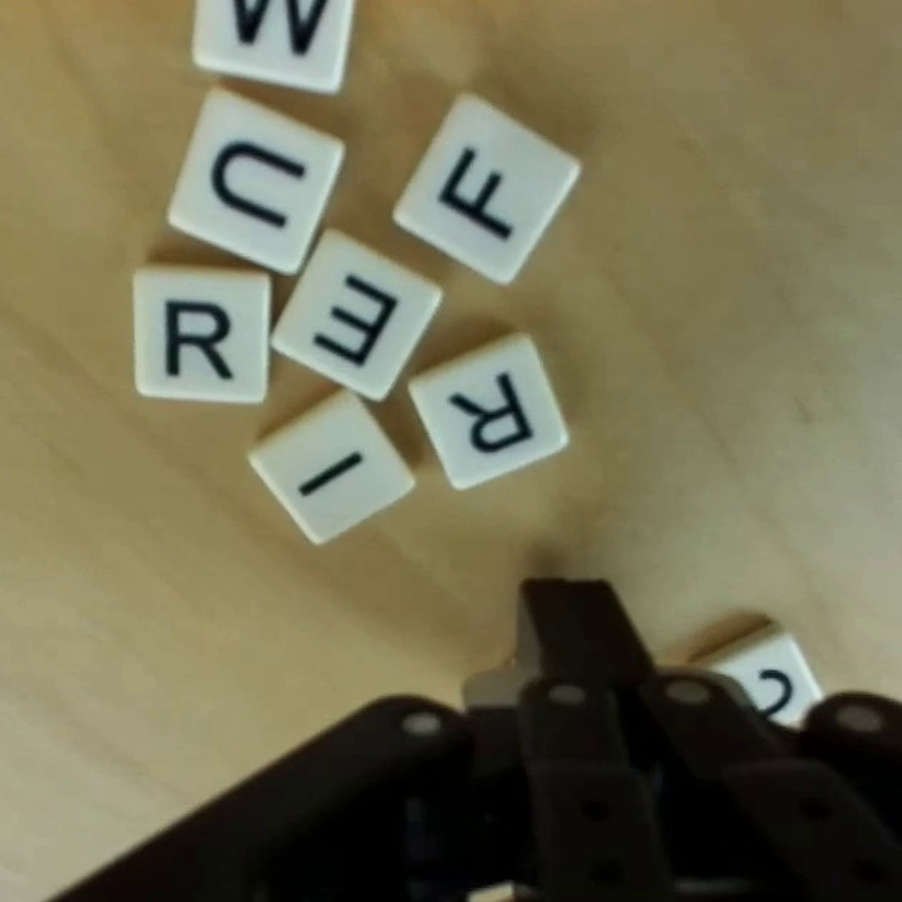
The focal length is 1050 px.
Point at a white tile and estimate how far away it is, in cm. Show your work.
Location: (495, 176)
Opposite edges: (447, 253), (524, 128)
Span in pixels = √((524 - 447)² + (253 - 128)²) = 147 px
Actual span ≈ 1.8 cm
Depth = focal length × actual span / span in pixels = 1050 × 1.8 / 147 = 12.9 cm
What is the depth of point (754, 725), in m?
0.122
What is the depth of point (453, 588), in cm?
17.1
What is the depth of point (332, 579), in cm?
16.9
